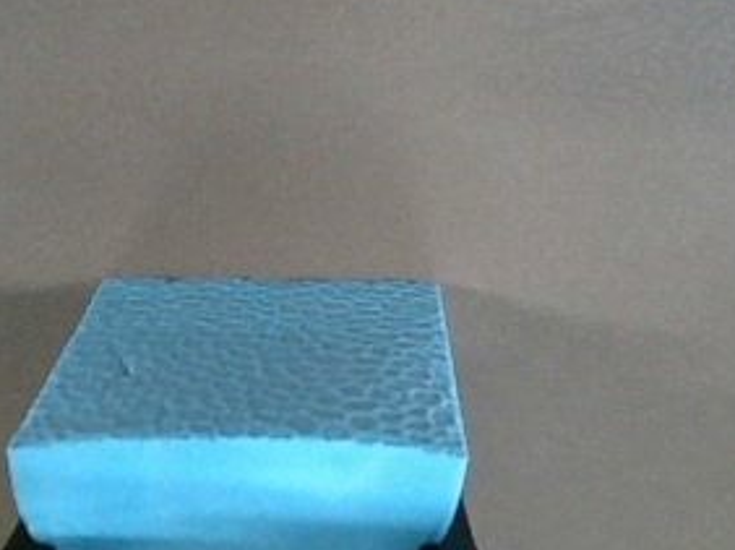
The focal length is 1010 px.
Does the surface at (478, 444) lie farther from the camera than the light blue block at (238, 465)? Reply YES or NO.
YES
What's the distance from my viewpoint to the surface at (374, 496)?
0.129 m.
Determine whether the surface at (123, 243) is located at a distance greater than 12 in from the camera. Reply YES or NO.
NO
